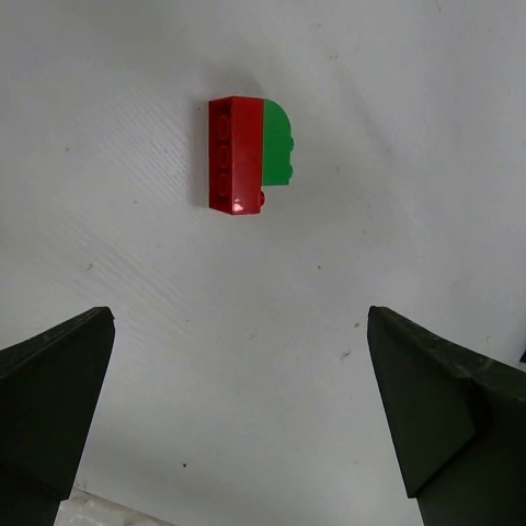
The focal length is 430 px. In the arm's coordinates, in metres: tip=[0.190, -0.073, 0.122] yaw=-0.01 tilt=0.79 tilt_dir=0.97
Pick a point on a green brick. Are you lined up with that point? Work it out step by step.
Green brick: pixel (277, 143)
Where the gripper would land if lowered straight down: (142, 251)
Offset right in the picture ≈ 0.072 m
Offset up in the picture ≈ 0.061 m
Picture right, in the arm's axes = (cos(yaw), sin(yaw)) = (cos(-0.01), sin(-0.01)) = (1.000, -0.010)
Picture up, in the arm's axes = (-sin(yaw), cos(yaw)) = (0.010, 1.000)
Move = offset right × picture right + offset up × picture up = 0.072 × (1.000, -0.010) + 0.061 × (0.010, 1.000) = (0.073, 0.060) m
Target = tip + move = (0.190, -0.073) + (0.073, 0.060) = (0.263, -0.013) m
Distance to move = √(0.073² + 0.060²) = 0.094 m
Lined up (within 0.02 m)? 0.094 ≥ 0.02, so no
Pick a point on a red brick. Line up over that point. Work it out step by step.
Red brick: pixel (236, 153)
Where the gripper would land if lowered straight down: (142, 251)
Offset right in the picture ≈ 0.045 m
Offset up in the picture ≈ 0.054 m
Picture right, in the arm's axes = (cos(yaw), sin(yaw)) = (cos(-0.01), sin(-0.01)) = (1.000, -0.010)
Picture up, in the arm's axes = (-sin(yaw), cos(yaw)) = (0.010, 1.000)
Move = offset right × picture right + offset up × picture up = 0.045 × (1.000, -0.010) + 0.054 × (0.010, 1.000) = (0.046, 0.054) m
Target = tip + move = (0.190, -0.073) + (0.046, 0.054) = (0.236, -0.019) m
Distance to move = √(0.046² + 0.054²) = 0.071 m
Lined up already (within 0.02 m)? 0.071 ≥ 0.02, so no
